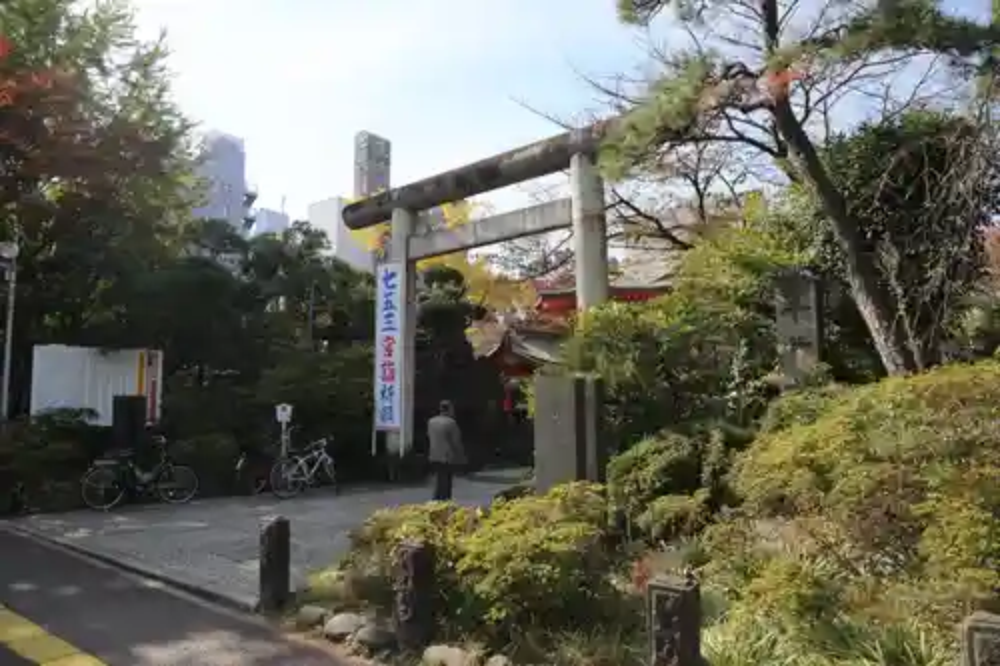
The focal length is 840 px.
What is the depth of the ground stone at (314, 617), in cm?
670.7
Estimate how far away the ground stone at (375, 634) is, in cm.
616.4
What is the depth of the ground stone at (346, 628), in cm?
644.1
